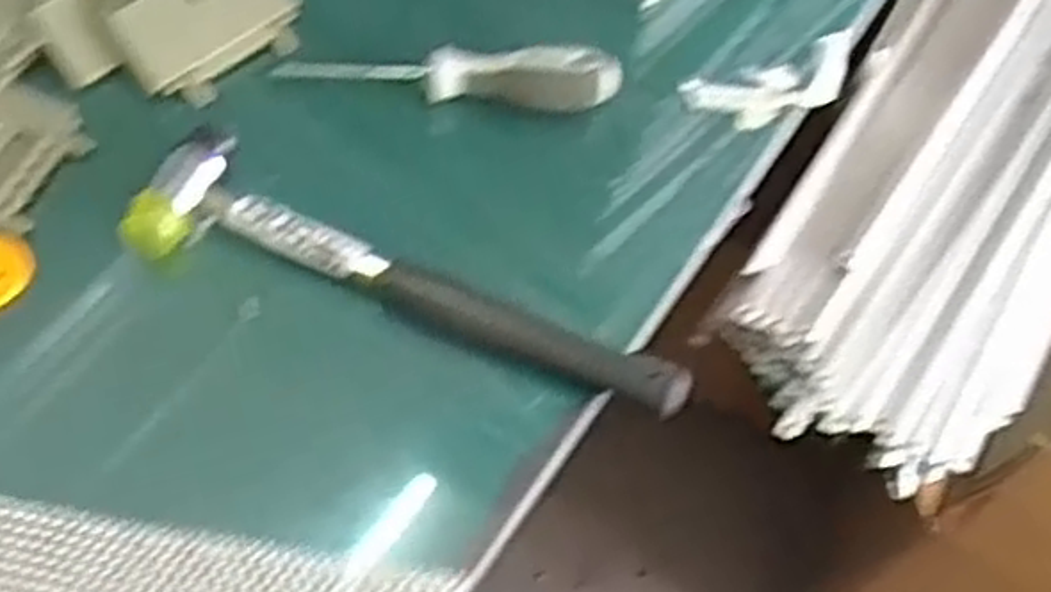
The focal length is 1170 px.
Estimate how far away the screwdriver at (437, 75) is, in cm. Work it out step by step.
Edges: (268, 75), (624, 75)
Physical size across the view ~ 16.9 cm
Size in the image = 624 - 268 = 356 px
Distance = focal length * physical size / size in the image = 1170 * 16.9 / 356 = 55.5 cm
